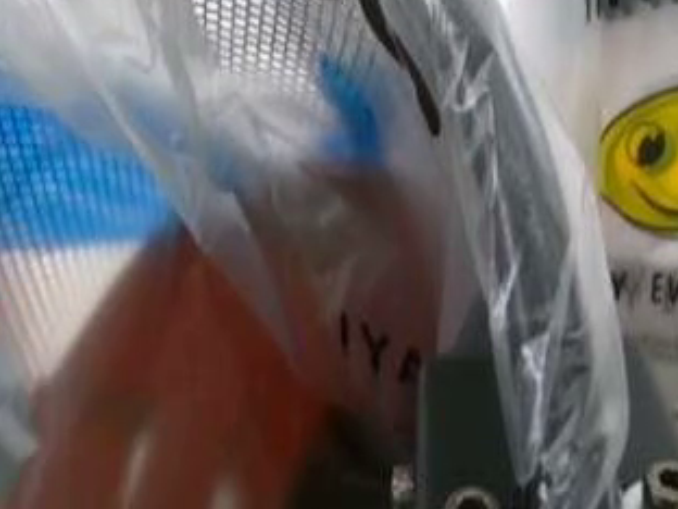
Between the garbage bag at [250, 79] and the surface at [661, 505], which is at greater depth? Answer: The garbage bag at [250, 79].
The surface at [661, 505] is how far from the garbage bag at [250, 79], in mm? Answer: About 119 millimeters.
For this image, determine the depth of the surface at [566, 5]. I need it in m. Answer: About 0.334 meters.
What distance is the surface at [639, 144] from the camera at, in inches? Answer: About 15.4 inches.
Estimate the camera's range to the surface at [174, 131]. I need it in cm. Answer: About 18.2 centimeters.
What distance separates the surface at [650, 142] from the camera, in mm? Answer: About 386 millimeters.
